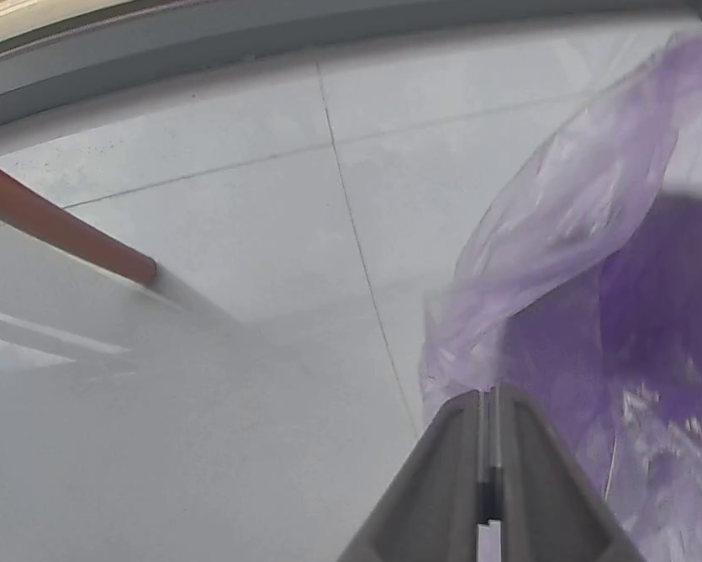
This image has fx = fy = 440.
[request] What's the depth to the spot at pixel x=334, y=169?
1) 86.5cm
2) 11.8cm
3) 44.5cm
4) 22.9cm
[reply] 3
[request] Of the spot at pixel x=206, y=508 and the spot at pixel x=322, y=88, which sits deeper in the scene?
1) the spot at pixel x=206, y=508
2) the spot at pixel x=322, y=88
[reply] 2
[request] Give me the depth of the spot at pixel x=185, y=22.
1) 44.3cm
2) 18.8cm
3) 68.1cm
4) 28.8cm
[reply] 1
[request] What's the camera's distance to the spot at pixel x=213, y=340?
1) 41.6cm
2) 76.5cm
[reply] 1
[request] So how far away from us is the spot at pixel x=370, y=369 in this picture?
1) 80.1cm
2) 318.9cm
3) 159.8cm
4) 40.2cm
[reply] 4
[request] How far back from the lens is the spot at pixel x=450, y=115?
1) 22.9cm
2) 45.2cm
[reply] 2
[request] What is the direct line distance between the spot at pixel x=450, y=115 and the spot at pixel x=185, y=22?
1) 70.2cm
2) 151.3cm
3) 32.5cm
4) 326.5cm
[reply] 3
